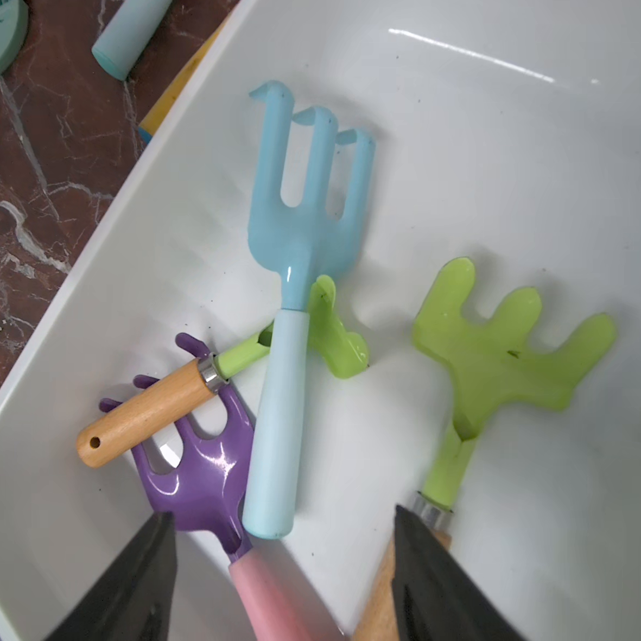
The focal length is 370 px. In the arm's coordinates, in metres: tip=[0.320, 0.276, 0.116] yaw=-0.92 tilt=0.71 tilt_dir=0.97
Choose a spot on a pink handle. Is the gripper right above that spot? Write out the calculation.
Pink handle: at (272, 599)
Spot straight below the gripper: (333, 463)
Gap right in the image ≈ -0.028 m
Gap up in the image ≈ -0.055 m
Image right, in the arm's axes = (cos(yaw), sin(yaw)) = (cos(-0.92), sin(-0.92)) = (0.606, -0.796)
Image up, in the arm's axes = (-sin(yaw), cos(yaw)) = (0.796, 0.606)
Move = gap right · image right + gap up · image up = -0.028 · (0.606, -0.796) + (-0.055) · (0.796, 0.606) = (-0.061, -0.011) m
Goal = tip + move = (0.320, 0.276) + (-0.061, -0.011) = (0.259, 0.265) m
Length of the move = √((-0.061)² + (-0.011)²) = 0.062 m
Lined up (within 0.02 m)? 0.062 ≥ 0.02, so no
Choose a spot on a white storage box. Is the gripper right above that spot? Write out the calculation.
White storage box: at (133, 227)
Spot straight below the gripper: (333, 463)
Gap right in the image ≈ -0.084 m
Gap up in the image ≈ 0.104 m
Image right, in the arm's axes = (cos(yaw), sin(yaw)) = (cos(-0.92), sin(-0.92)) = (0.606, -0.796)
Image up, in the arm's axes = (-sin(yaw), cos(yaw)) = (0.796, 0.606)
Move = gap right · image right + gap up · image up = -0.084 · (0.606, -0.796) + 0.104 · (0.796, 0.606) = (0.032, 0.130) m
Goal = tip + move = (0.320, 0.276) + (0.032, 0.130) = (0.352, 0.406) m
Length of the move = √(0.032² + 0.130²) = 0.134 m
Lined up (within 0.02 m)? 0.134 ≥ 0.02, so no
